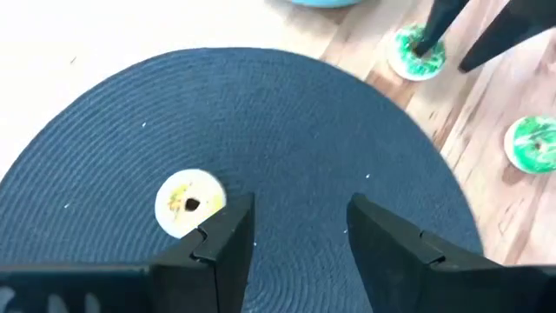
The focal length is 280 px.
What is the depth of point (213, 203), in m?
0.206
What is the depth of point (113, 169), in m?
0.218
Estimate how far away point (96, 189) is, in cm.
21.5
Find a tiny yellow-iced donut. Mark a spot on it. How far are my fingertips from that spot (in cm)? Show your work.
Where the fingertips would meet: pixel (305, 208), depth ≈ 11.0 cm
Tiny yellow-iced donut: pixel (192, 195), depth ≈ 20.7 cm
Forward = object depth − fingertip depth = 20.7 − 11.0 = 9.7 cm
Right of the fingertips ≈ -7.4 cm
Down from the fingertips ≈ 0.8 cm
Straight-line distance = √(forward² + right² + down²) = √(9.7² + (-7.4)² + 0.8²) = 12.2 cm
